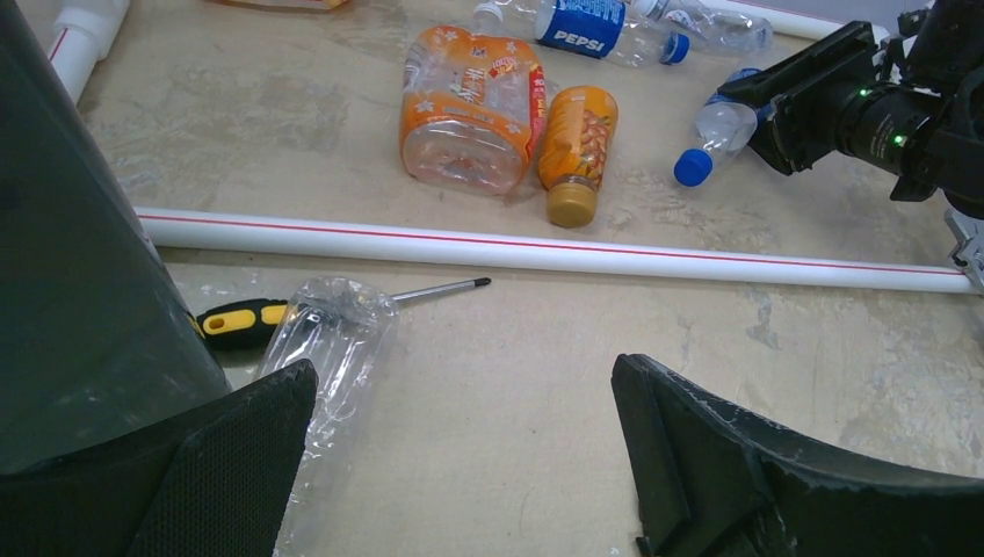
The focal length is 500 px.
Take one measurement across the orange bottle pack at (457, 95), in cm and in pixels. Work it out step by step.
True size ≈ 11.8 cm
Edges: (404, 91), (545, 102)
Size in the image = √((545 − 404)² + (102 − 91)²) = 141 px
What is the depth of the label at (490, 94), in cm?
41.0
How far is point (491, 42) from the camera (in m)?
0.441
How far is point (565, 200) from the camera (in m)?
0.400
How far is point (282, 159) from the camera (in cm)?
39.6
